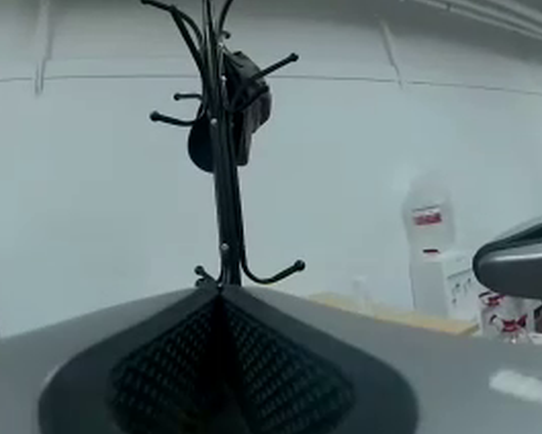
**between the surface at (x=76, y=74) and the rack seen at (x=226, y=158) which is further from camera**
surface at (x=76, y=74)

**Say which is nearer to the lens: the surface at (x=166, y=101) or the surface at (x=405, y=207).**
surface at (x=166, y=101)

**Need the farther of the surface at (x=297, y=285) and the surface at (x=377, y=125) from the camera.**
surface at (x=377, y=125)

**distance from the rack seen at (x=226, y=158) to the surface at (x=76, y=74) in meters?**
1.54

**Please tell me the depth of the surface at (x=461, y=271) as seen from the camera. I need it in meters.**
1.79

**What's the as-the-crow-flies distance from the surface at (x=410, y=252) to the surface at (x=297, y=285) in meters?**
0.81

